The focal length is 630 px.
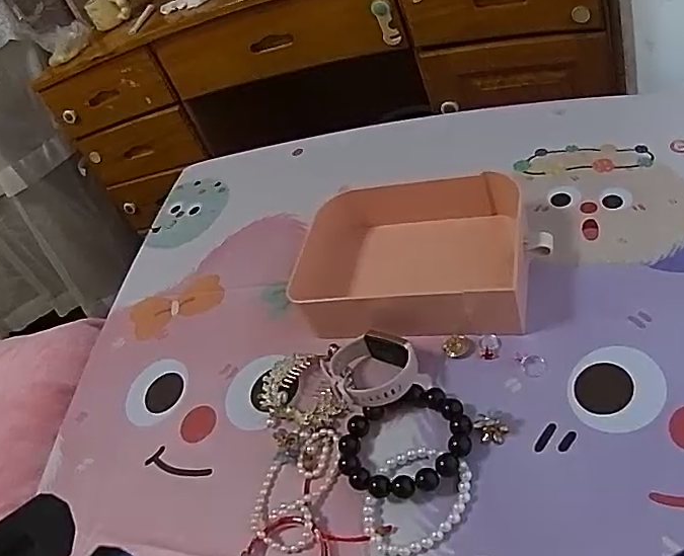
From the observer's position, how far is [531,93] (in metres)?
1.063

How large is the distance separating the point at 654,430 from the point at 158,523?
14.33 inches

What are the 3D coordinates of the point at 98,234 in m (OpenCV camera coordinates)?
(-0.653, -0.132, 1.580)

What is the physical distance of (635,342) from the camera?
1.298 ft

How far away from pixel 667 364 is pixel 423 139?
36.6 cm

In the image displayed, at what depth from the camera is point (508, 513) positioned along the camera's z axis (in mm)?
347

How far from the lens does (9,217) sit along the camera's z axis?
57.59 inches

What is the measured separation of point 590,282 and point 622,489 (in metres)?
0.171

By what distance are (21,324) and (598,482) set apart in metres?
1.873

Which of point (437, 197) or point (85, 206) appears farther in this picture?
point (85, 206)

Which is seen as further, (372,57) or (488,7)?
(372,57)

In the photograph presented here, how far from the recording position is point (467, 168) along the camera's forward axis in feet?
1.933

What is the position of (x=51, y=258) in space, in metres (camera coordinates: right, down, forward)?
(-0.769, -0.072, 1.519)

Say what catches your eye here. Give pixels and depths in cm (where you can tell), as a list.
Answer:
- pink-strapped watch [379,369]
- cartoon-face cloth [653,546]: 29.9 cm
- black bead bracelet [406,440]
- white pearl bracelet [422,502]
- empty peach box [411,262]: 52.1 cm

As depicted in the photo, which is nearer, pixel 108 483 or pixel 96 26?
pixel 108 483

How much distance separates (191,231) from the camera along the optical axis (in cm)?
68.5

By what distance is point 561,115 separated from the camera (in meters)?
0.601

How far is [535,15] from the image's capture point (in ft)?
3.116
